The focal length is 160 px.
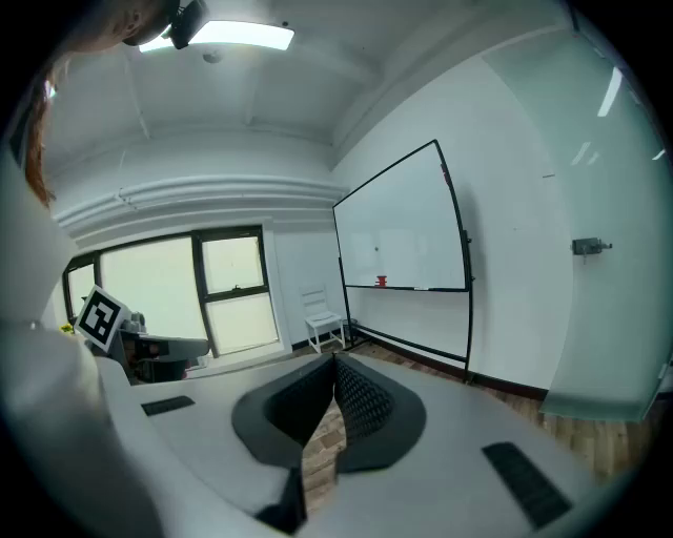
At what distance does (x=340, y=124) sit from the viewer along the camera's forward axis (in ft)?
6.700

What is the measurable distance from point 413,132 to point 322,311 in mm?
2345

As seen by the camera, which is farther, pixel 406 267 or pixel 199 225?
pixel 199 225

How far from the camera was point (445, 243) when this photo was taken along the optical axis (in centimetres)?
81.5

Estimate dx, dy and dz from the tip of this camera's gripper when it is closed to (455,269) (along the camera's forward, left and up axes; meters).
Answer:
(0.672, -0.694, 0.064)

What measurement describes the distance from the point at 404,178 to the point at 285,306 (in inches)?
74.37

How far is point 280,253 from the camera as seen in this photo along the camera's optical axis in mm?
2011

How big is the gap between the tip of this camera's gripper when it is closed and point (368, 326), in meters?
2.066

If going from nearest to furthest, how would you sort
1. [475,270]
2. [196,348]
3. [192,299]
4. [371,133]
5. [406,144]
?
1. [196,348]
2. [475,270]
3. [406,144]
4. [371,133]
5. [192,299]

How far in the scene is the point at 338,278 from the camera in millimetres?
2396

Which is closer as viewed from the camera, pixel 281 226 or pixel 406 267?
pixel 406 267

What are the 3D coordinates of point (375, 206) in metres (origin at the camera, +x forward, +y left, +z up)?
(1.228, -0.336, 0.533)

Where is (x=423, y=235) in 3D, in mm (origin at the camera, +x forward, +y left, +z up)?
(929, -565, 228)

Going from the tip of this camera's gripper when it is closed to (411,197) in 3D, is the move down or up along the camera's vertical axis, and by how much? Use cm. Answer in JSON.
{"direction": "up", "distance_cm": 55.1}

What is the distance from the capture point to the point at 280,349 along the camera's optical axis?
1976mm

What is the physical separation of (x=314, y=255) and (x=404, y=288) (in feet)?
4.697

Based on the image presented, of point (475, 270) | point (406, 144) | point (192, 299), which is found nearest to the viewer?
point (475, 270)

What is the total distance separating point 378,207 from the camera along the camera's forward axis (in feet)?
3.978

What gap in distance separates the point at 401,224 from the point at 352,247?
1.939 ft

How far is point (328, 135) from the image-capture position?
2.284 meters

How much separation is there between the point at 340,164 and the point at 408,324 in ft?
7.525

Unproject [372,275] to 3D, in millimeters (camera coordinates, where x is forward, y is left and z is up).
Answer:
(1374, -333, -39)

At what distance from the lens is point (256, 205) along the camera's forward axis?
1861 mm

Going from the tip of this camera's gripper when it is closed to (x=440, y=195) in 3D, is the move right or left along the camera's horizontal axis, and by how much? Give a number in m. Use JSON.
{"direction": "right", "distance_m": 0.630}

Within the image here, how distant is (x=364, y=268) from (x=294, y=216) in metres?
1.307

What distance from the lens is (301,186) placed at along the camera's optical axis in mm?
1719
